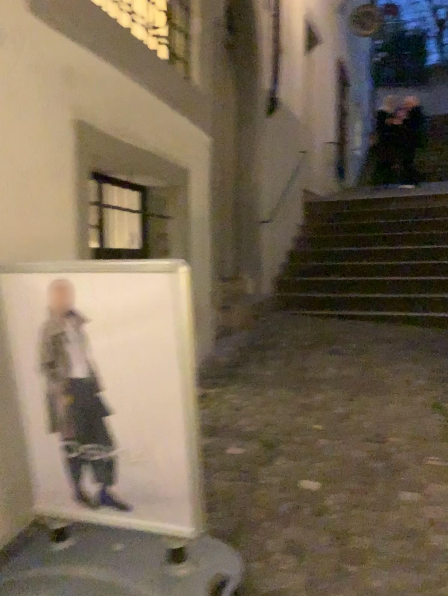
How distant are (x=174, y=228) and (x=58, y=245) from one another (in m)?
1.79

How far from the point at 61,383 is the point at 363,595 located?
1.20m

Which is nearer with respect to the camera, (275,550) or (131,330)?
(131,330)

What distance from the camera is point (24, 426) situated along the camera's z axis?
233cm

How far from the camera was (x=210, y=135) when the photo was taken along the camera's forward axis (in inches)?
191

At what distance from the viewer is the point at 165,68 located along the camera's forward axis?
3.84m

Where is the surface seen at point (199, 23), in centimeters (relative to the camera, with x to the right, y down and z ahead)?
(-19, -210, 462)

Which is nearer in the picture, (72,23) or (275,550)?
(275,550)

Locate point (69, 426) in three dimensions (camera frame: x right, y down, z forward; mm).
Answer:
(-515, 428, 2005)

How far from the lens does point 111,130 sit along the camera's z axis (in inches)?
122

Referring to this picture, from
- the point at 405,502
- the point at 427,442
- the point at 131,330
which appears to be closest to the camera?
the point at 131,330

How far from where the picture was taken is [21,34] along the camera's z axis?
7.64 feet

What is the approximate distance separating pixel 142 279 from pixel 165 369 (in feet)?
0.93

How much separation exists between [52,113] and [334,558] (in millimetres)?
2091

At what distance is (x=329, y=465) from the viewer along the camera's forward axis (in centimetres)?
292

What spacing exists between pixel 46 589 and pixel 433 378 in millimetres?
3048

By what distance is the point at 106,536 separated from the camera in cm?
204

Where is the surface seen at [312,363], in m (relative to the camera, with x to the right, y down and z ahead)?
(0.67, 0.50, 4.57)

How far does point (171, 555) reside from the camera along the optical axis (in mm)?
1940

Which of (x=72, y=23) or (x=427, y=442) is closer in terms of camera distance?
(x=72, y=23)

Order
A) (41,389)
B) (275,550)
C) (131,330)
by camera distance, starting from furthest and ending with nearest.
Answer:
(275,550)
(41,389)
(131,330)

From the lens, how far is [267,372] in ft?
14.5

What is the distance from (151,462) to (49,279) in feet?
2.18
